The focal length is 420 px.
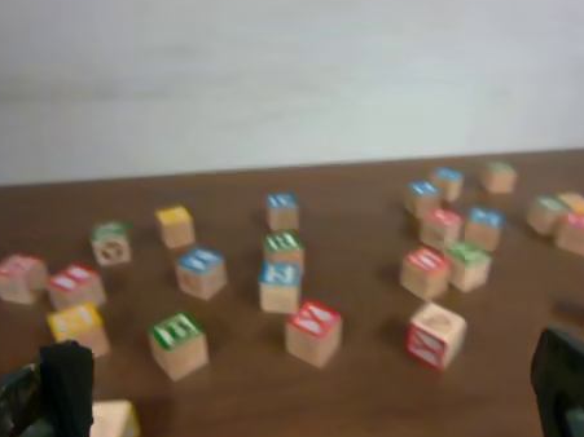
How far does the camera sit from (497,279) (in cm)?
39.2

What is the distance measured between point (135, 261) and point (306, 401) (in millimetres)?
232

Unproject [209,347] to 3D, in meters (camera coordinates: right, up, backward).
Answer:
(-0.064, -0.099, -0.326)

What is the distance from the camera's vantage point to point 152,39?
1.709ft

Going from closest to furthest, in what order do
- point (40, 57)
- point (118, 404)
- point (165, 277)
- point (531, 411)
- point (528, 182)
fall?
point (118, 404)
point (531, 411)
point (165, 277)
point (40, 57)
point (528, 182)

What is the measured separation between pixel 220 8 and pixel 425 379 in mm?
468

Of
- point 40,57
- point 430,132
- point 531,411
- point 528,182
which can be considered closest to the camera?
point 531,411

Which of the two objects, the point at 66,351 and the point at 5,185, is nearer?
the point at 66,351

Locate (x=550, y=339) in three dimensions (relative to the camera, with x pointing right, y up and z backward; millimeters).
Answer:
(54, -25, -86)

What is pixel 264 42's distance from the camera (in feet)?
1.770

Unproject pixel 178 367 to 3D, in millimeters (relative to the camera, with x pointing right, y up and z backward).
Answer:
(-80, -105, -298)

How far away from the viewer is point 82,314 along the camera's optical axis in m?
0.314

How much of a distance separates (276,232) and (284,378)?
198 millimetres

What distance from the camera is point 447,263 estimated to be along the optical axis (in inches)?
14.39

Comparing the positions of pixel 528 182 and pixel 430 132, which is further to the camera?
pixel 430 132

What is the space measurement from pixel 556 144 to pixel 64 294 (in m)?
0.723

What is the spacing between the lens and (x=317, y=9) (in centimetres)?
52.8

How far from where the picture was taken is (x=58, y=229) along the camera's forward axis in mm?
482

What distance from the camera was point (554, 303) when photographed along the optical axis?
0.362 metres

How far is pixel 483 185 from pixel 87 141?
54.2 centimetres

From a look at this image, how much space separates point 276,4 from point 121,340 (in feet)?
1.391

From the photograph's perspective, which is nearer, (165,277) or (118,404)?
(118,404)

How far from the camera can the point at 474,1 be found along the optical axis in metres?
0.547
